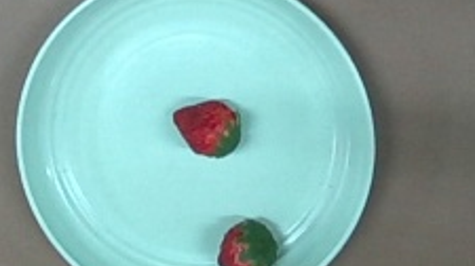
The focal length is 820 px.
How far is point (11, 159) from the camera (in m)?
0.487
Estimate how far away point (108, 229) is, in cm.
47.9
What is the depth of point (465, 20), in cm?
45.3
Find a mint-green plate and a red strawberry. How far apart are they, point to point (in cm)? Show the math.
Mint-green plate: at (134, 210), depth ≈ 48.0 cm
Red strawberry: at (207, 125), depth ≈ 44.3 cm
Offset across the image ≈ 7.0 cm
Depth offset = 48.0 - 44.3 = 3.7 cm
Total distance = sqrt(offset across the image^2 + depth offset^2) = sqrt(7.0^2 + 3.7^2) = 7.9 cm
